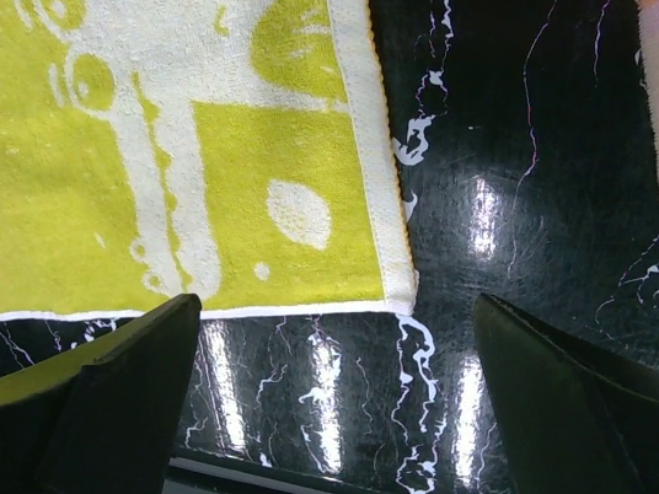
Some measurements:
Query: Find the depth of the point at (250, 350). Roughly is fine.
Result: That's 29 centimeters.
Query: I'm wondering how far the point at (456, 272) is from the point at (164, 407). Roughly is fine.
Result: approx 14 centimeters
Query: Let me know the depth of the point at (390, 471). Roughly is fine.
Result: Close to 30 centimeters.
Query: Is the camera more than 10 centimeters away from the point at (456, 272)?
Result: Yes
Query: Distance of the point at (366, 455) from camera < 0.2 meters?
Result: No
